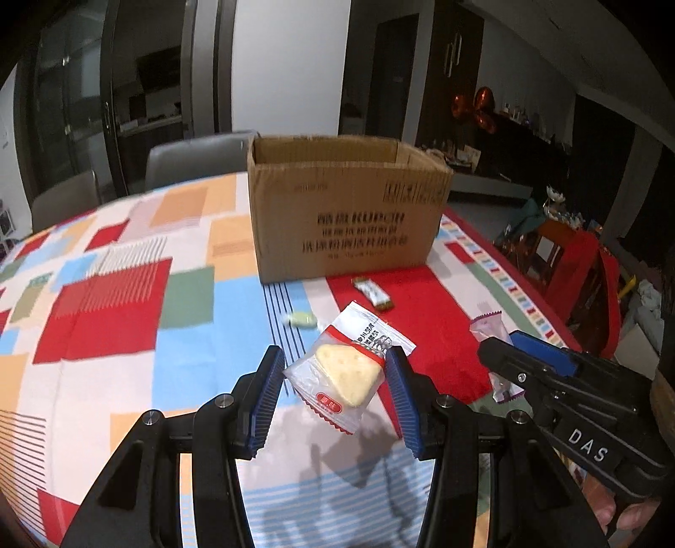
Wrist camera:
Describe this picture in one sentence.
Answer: A black gripper holds or hovers around a wrapped snack above a table with a colourful patchwork cloth, with a cardboard box and a few other small wrapped items on it and a dim room behind.
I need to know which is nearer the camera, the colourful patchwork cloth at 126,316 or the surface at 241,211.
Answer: the colourful patchwork cloth at 126,316
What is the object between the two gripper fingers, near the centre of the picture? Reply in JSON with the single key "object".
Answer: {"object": "wrapped snack in a clear, white and red packet"}
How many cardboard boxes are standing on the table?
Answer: One
